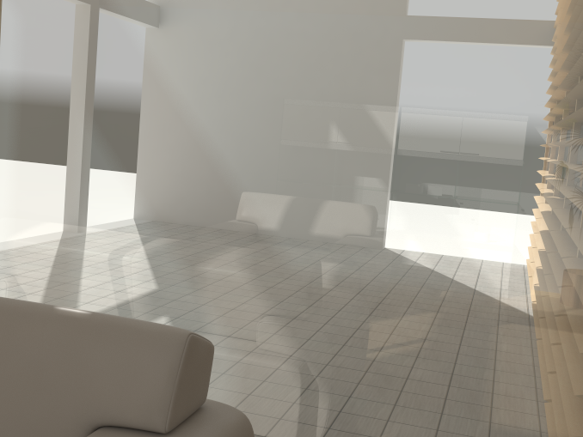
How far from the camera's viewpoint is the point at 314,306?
2841mm

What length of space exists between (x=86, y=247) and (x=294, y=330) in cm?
92

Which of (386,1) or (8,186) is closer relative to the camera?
(386,1)

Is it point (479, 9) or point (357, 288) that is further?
point (357, 288)

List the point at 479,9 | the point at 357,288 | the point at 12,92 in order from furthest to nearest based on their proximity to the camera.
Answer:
the point at 12,92, the point at 357,288, the point at 479,9

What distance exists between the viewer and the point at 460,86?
2.63m

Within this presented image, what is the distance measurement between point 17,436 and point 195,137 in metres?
1.27

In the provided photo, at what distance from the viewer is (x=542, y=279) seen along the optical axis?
103 inches

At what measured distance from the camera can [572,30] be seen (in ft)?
8.25

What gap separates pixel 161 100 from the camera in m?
2.94

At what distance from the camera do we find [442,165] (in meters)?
2.67

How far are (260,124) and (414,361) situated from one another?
1.03 metres

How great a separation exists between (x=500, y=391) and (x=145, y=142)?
1.61 metres

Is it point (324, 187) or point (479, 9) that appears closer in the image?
point (479, 9)

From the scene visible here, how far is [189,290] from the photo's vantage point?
2.98 metres

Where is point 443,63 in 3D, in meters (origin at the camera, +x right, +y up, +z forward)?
(0.52, 0.54, 2.64)

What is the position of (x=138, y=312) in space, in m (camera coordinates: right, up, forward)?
(-0.61, -0.37, 3.05)

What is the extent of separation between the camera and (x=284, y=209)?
284 cm

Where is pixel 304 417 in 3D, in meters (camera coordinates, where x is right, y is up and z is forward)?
(0.05, -0.75, 2.89)

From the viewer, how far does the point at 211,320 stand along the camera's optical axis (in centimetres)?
296

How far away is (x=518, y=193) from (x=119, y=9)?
1657 mm

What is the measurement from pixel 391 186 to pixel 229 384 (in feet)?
3.26

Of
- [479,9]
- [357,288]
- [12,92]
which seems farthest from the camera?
[12,92]
